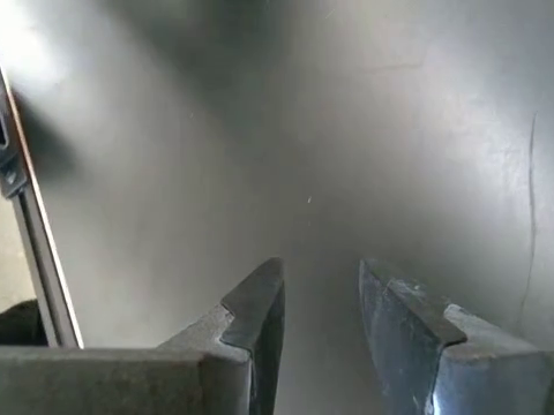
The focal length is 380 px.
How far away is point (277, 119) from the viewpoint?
184 millimetres

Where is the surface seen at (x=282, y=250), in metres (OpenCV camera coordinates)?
(0.002, 0.020, 0.173)

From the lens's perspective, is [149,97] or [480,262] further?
[149,97]

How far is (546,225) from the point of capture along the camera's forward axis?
0.135 m

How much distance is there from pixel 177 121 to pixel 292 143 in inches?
2.78

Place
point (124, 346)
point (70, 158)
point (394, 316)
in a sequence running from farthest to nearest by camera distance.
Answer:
point (70, 158), point (124, 346), point (394, 316)

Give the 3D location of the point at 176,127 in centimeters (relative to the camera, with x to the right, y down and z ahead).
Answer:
(-5.5, -4.4, 20.7)

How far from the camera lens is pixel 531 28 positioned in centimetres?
14.7

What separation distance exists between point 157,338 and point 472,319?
164 mm

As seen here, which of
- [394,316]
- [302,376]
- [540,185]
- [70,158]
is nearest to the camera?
[394,316]

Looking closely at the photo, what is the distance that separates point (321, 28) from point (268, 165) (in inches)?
2.83

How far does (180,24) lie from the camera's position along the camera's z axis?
217 mm

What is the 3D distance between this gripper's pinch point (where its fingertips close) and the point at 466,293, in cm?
7.0

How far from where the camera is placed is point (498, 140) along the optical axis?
0.146m

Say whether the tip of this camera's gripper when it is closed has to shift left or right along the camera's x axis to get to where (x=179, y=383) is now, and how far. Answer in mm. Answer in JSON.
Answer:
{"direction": "left", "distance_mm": 22}

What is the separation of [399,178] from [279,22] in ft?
0.336

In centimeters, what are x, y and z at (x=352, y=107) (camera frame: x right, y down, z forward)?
(3.4, -4.5, 17.0)

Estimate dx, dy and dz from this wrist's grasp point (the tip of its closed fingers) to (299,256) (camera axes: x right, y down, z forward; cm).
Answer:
(-0.2, 0.3, 6.0)

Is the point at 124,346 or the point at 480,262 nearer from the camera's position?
the point at 480,262

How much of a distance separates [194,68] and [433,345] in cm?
19.0

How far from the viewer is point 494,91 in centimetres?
14.9

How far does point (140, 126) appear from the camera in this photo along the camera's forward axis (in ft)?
0.712

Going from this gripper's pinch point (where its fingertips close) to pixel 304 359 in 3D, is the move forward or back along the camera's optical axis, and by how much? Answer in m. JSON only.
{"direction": "forward", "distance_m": 0.053}

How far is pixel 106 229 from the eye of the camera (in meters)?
0.215

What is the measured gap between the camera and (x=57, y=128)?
0.244 meters

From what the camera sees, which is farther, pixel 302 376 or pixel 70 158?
pixel 70 158

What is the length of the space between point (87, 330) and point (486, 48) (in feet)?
0.793
